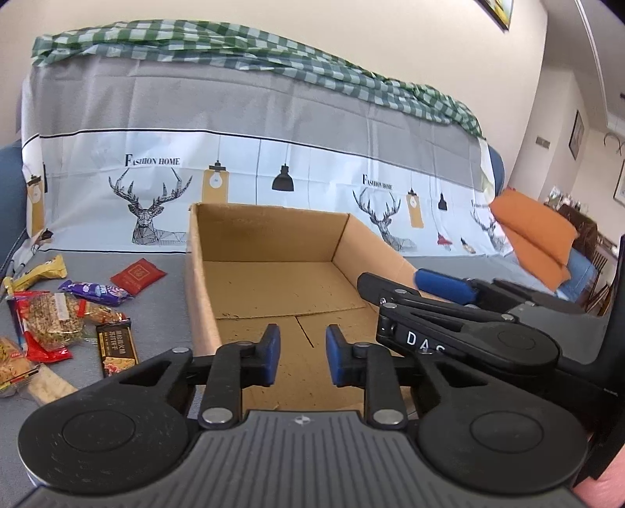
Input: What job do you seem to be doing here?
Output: Packing snacks into a box
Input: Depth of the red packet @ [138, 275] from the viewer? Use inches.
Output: Close to 16.0 in.
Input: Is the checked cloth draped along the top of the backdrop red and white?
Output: No, the checked cloth is green and white.
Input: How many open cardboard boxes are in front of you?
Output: One
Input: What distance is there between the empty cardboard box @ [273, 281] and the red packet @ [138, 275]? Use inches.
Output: ~8.7 in
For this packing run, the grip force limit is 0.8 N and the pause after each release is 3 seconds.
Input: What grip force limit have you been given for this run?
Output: The grip force limit is 0.8 N.
